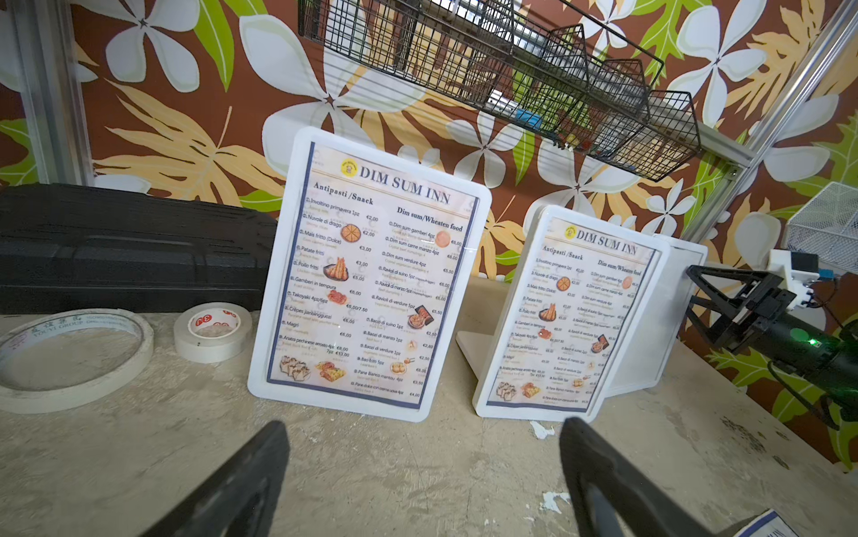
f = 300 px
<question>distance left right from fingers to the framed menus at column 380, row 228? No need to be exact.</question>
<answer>left 4 cm</answer>
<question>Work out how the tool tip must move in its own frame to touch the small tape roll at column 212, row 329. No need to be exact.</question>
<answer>left 22 cm, down 10 cm, forward 18 cm</answer>
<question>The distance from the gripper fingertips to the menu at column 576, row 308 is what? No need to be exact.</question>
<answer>roughly 27 cm</answer>
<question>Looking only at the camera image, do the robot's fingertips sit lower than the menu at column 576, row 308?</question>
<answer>yes</answer>
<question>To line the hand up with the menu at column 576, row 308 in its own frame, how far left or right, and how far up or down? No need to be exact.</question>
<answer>right 16 cm, down 9 cm</answer>
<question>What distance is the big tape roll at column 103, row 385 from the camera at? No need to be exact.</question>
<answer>roughly 23 cm</answer>
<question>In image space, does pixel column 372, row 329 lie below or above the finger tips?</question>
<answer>above</answer>
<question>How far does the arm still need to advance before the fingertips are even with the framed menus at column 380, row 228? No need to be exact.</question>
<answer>roughly 18 cm</answer>
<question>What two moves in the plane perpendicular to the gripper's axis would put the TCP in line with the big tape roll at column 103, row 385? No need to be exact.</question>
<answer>left 25 cm, down 9 cm</answer>
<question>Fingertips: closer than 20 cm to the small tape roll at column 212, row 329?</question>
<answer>no</answer>
